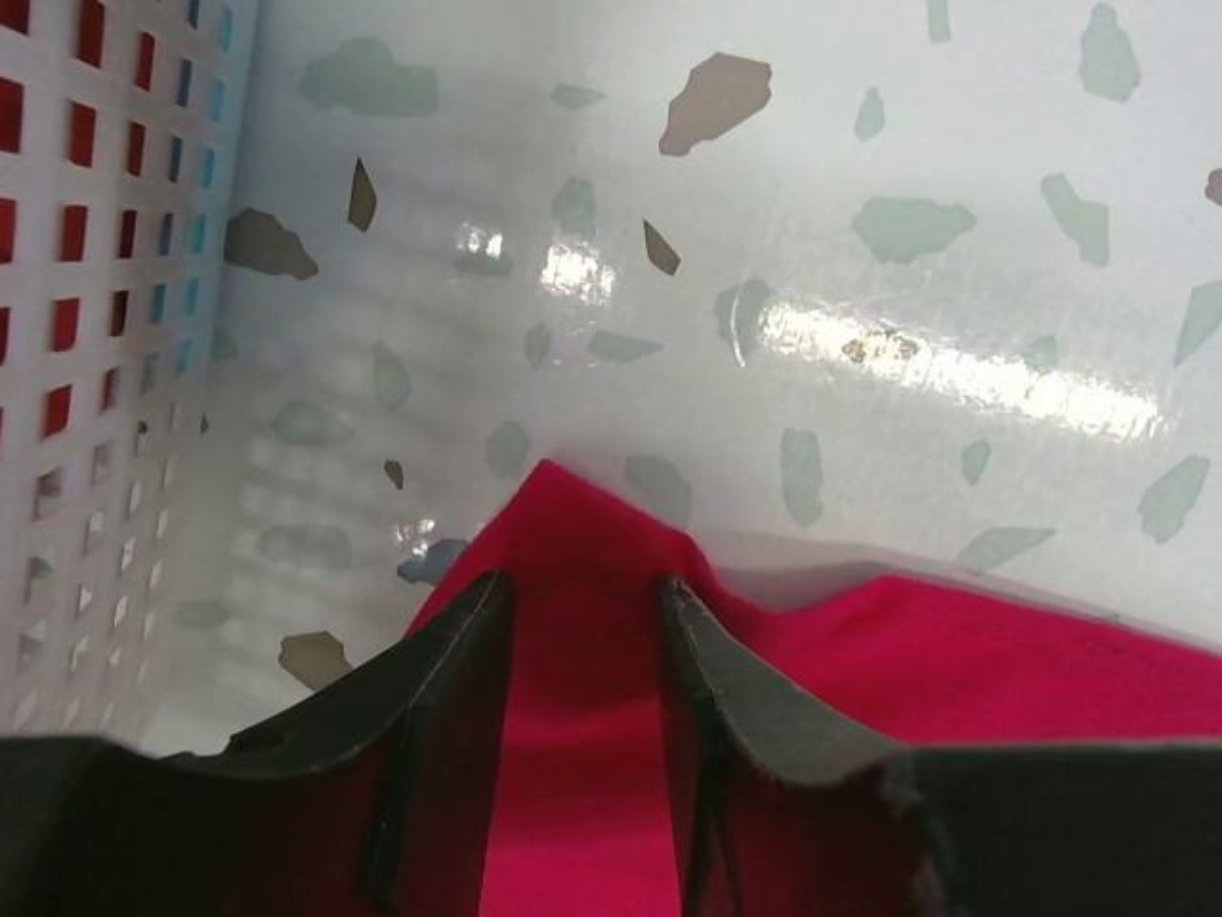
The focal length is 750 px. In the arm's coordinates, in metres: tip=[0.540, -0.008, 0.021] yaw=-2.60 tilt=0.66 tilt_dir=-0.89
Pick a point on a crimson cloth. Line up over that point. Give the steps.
Crimson cloth: pixel (930, 663)
Where the gripper would land: (584, 582)
Gap right in the picture ≈ 0.069 m
Gap up in the picture ≈ -0.015 m
Picture right, in the arm's axes = (cos(yaw), sin(yaw)) = (cos(-2.60), sin(-2.60)) = (-0.857, -0.516)
Picture up, in the arm's axes = (-sin(yaw), cos(yaw)) = (0.516, -0.857)
Move = gap right × picture right + gap up × picture up = 0.069 × (-0.857, -0.516) + (-0.015) × (0.516, -0.857) = (-0.067, -0.023) m
New position = tip + move = (0.540, -0.008) + (-0.067, -0.023) = (0.473, -0.031) m
Length of the move = √((-0.067)² + (-0.023)²) = 0.071 m
Lined up before moving (within 0.02 m)? 0.071 ≥ 0.02, so no
